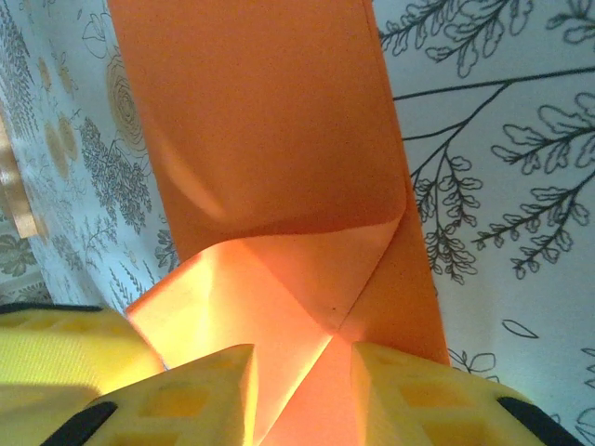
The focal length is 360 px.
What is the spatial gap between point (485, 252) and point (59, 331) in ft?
0.396

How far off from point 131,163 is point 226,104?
8.6cm

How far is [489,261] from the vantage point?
0.065 metres

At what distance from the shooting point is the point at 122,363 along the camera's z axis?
107 mm

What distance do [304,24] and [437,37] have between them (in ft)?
0.099

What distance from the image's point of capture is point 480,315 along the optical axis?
6.9 cm

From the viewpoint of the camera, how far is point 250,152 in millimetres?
101

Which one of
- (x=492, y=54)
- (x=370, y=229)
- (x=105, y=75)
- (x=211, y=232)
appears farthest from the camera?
(x=105, y=75)

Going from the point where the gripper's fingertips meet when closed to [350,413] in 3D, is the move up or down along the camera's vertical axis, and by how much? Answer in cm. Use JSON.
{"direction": "down", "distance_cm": 2.0}

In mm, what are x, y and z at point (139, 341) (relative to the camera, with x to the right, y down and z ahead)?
(-49, 36, 110)

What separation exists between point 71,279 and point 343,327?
14.60 inches

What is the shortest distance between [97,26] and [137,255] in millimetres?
112

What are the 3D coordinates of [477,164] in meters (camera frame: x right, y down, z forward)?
(0.030, -0.010, 0.061)

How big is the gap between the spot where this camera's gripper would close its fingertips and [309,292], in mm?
18

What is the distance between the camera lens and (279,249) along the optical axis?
10.2 centimetres

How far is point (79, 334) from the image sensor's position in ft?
0.361

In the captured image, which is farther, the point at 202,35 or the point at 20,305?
the point at 20,305

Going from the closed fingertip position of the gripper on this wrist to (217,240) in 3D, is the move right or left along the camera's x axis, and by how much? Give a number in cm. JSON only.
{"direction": "left", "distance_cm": 3.0}

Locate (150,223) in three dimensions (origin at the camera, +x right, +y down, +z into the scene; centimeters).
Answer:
(-7.1, 0.0, 17.1)

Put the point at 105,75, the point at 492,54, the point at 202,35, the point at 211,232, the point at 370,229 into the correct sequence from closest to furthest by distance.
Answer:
1. the point at 492,54
2. the point at 370,229
3. the point at 202,35
4. the point at 211,232
5. the point at 105,75

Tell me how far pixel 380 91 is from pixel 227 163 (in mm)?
55

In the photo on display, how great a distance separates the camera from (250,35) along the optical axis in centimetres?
8.8

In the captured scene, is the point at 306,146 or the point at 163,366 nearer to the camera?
the point at 306,146

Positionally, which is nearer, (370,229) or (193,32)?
(370,229)

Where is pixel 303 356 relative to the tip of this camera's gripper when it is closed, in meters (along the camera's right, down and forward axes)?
(0.000, 0.004, 0.014)

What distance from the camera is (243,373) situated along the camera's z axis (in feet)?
0.247

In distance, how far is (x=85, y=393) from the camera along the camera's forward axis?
8.3 cm
